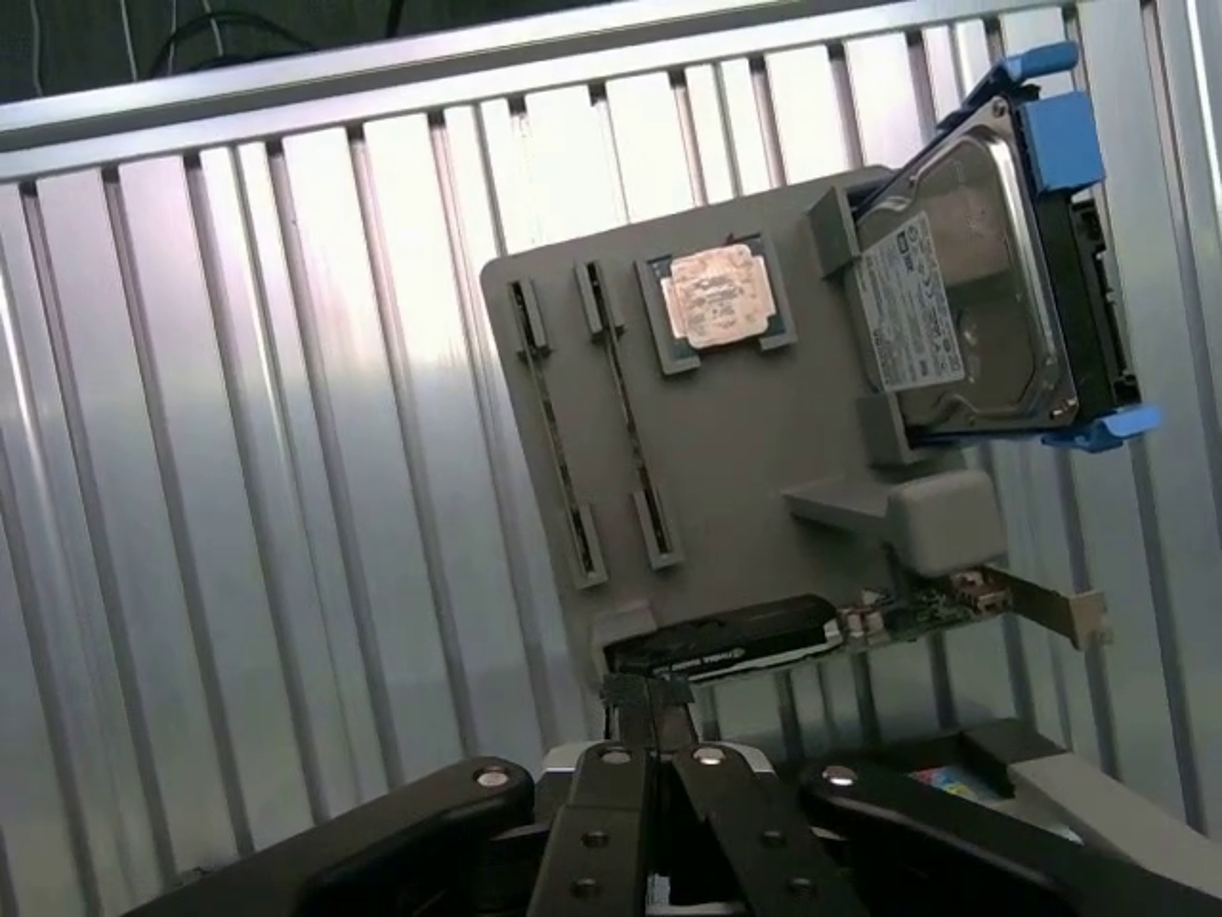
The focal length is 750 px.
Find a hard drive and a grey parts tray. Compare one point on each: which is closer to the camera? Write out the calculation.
Hard drive: pixel (986, 319), depth ≈ 24.7 cm
Grey parts tray: pixel (669, 447), depth ≈ 36.0 cm
Depths: 24.7 < 36.0
Answer: hard drive
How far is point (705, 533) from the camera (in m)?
0.36
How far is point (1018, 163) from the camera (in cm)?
21.7
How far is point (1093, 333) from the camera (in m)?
0.22
